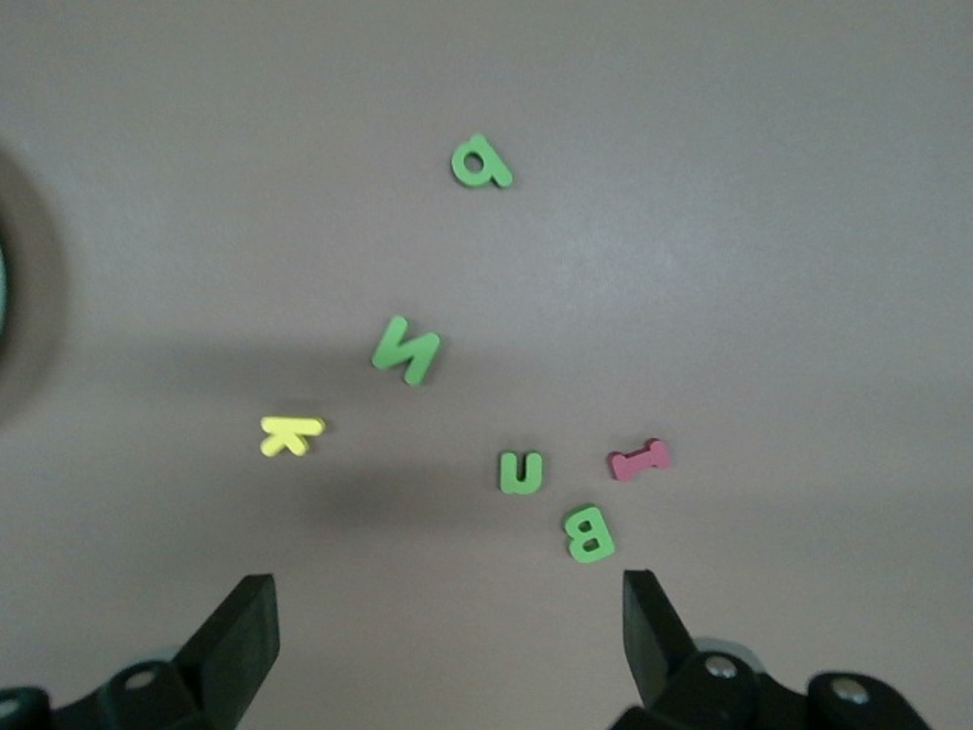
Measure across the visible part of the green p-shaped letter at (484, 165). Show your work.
Physical span ≈ 2.4 cm
Edges: (462, 181), (498, 155)
Span in pixels = √((498 − 462)² + (181 − 155)²) = 44 px
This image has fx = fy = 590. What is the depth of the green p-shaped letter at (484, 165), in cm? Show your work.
Distance = focal length × physical span / span in pixels = 590 × 2.4 / 44 = 32.2 cm
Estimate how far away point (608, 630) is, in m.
0.35
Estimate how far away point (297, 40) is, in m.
0.32
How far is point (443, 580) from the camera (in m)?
0.35
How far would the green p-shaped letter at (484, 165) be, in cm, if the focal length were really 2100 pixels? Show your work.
Distance = focal length × physical span / span in pixels = 2100 × 2.4 / 44 = 114.5 cm
